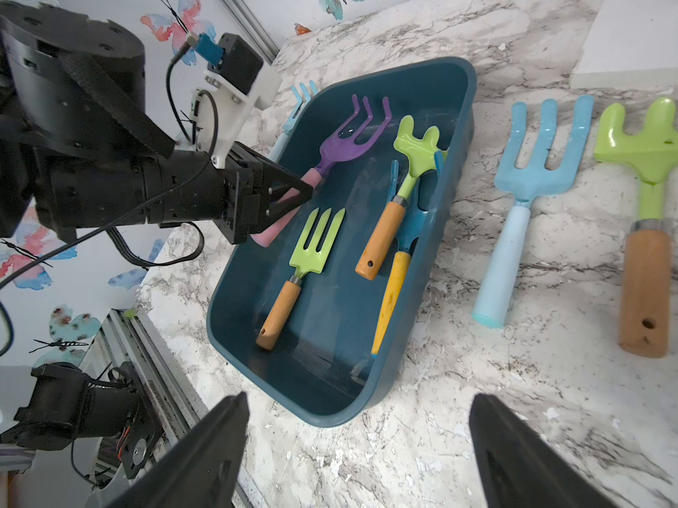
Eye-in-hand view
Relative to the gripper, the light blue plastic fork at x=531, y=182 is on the right.
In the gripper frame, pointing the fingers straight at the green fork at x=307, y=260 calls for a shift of 5.9cm left and 8.8cm down.
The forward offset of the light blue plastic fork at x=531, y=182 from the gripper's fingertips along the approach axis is 20.2cm.
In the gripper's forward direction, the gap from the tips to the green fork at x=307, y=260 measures 26.7cm.
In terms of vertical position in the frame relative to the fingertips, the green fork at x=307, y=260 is further up.
